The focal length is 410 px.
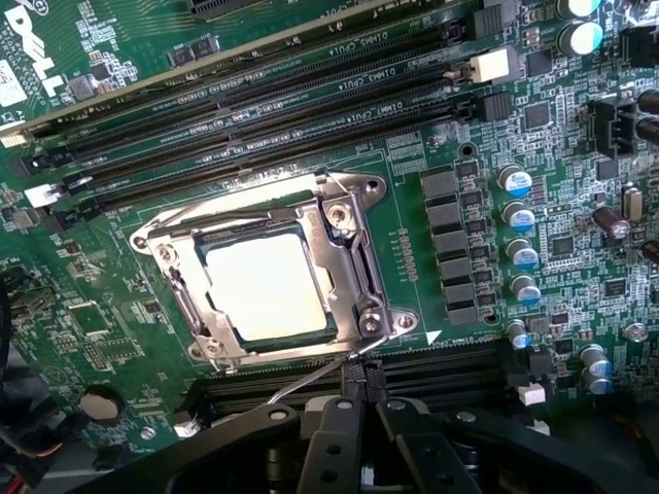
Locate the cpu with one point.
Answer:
(266, 285)

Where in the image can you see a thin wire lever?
(310,380)

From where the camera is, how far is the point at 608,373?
0.151 m

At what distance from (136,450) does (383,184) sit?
0.201 meters

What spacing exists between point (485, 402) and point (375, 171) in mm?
108

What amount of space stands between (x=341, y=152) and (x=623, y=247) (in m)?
0.101

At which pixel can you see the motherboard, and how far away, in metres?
[494,298], 0.150 metres

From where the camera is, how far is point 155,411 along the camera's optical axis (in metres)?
0.205

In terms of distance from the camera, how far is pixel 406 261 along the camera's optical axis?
148mm

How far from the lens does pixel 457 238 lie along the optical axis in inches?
5.33

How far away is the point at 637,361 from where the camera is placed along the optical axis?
15.5 centimetres

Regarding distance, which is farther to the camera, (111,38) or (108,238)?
(108,238)

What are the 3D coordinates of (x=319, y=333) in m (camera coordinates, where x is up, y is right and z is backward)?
(-0.033, -0.004, -0.162)

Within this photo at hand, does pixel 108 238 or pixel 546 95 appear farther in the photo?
pixel 108 238

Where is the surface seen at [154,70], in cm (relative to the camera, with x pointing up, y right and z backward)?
(5.9, -5.6, -13.0)

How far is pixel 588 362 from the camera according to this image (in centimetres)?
15.3

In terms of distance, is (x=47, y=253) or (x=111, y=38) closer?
(x=111, y=38)

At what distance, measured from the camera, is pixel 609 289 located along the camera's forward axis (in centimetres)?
14.3

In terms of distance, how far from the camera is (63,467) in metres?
0.229

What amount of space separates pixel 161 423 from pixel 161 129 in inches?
6.01
